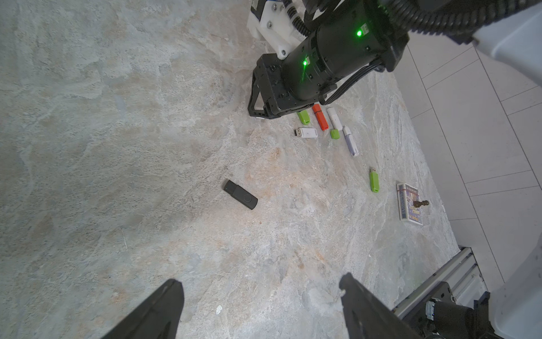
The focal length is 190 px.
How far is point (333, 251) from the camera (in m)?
0.333
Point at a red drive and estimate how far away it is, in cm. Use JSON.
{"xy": [324, 124], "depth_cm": 39.4}
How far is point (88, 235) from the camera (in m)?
0.191
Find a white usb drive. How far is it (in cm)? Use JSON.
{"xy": [307, 133], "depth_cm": 36.6}
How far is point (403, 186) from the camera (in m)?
0.473
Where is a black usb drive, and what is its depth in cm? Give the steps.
Position in the image: (243, 197)
Edge pixels: (225, 184), (255, 205)
Span in pixels = sqrt((255 - 225)^2 + (205 - 184)^2) = 37 px
Real span: about 5.2 cm
Distance = focal length * real span / span in pixels = 190 * 5.2 / 37 = 26.7 cm
